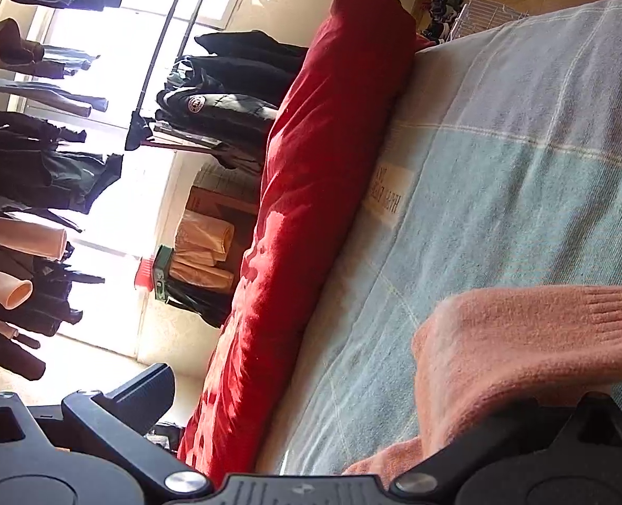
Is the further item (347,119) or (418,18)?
(418,18)

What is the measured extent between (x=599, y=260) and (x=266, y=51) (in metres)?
1.80

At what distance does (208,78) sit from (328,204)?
113.2 cm

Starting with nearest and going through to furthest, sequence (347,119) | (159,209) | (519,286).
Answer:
(519,286), (347,119), (159,209)

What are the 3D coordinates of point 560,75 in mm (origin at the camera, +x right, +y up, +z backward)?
(188, 137, -230)

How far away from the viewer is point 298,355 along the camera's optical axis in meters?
0.65

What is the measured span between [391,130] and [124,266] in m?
2.28

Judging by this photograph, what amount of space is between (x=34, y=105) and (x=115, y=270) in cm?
121.3

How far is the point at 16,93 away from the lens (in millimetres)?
1470

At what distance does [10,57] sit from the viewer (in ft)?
3.42

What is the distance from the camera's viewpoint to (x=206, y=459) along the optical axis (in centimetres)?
77.4

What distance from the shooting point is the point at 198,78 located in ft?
4.69

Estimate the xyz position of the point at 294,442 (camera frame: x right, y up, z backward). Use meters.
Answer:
(-0.023, -0.280, -0.533)

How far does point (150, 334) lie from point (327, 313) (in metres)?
2.35

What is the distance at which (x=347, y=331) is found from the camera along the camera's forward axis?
48.7 cm

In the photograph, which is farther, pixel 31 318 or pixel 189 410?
pixel 189 410

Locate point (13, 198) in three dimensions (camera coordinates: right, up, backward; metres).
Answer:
(-1.356, 0.274, -1.411)

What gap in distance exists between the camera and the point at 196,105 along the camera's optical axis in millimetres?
1294

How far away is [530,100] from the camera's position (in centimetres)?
26.3

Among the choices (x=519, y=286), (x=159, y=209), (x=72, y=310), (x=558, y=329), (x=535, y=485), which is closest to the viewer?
(x=535, y=485)

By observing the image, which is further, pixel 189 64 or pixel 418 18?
pixel 418 18

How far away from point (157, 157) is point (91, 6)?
3.356ft

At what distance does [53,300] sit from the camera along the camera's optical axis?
70.41 inches
